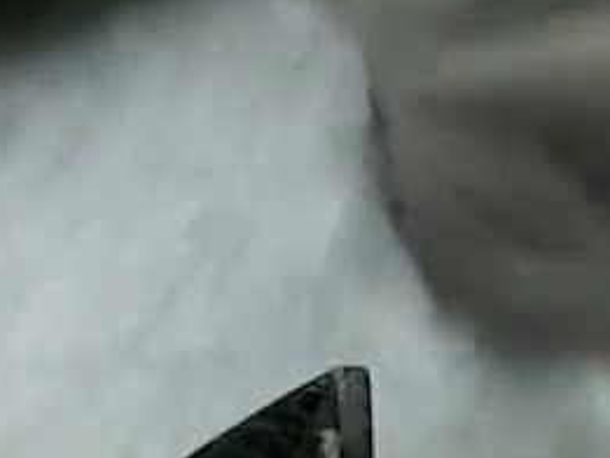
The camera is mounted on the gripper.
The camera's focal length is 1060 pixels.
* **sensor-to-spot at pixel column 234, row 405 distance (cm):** 15.3
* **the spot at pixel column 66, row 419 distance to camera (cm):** 15.6
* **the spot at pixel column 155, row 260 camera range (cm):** 15.4
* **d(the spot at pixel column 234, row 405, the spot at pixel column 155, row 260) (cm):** 2.4
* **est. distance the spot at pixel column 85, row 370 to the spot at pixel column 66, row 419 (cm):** 0.7
